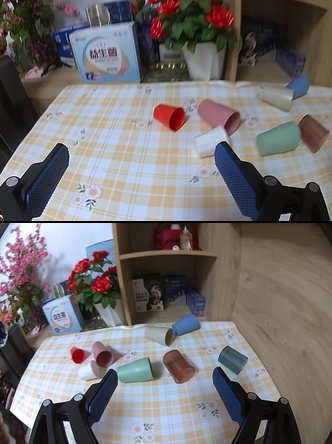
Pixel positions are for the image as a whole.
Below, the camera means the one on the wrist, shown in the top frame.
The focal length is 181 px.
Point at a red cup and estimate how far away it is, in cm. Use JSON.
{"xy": [170, 117], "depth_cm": 42.2}
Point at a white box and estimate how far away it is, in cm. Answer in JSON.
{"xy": [106, 57], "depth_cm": 71.0}
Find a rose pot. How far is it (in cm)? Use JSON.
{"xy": [203, 64], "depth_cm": 57.6}
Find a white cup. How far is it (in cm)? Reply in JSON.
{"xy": [211, 142], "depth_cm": 35.1}
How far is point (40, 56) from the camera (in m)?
0.943
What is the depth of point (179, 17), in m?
0.455
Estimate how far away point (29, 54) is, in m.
0.889
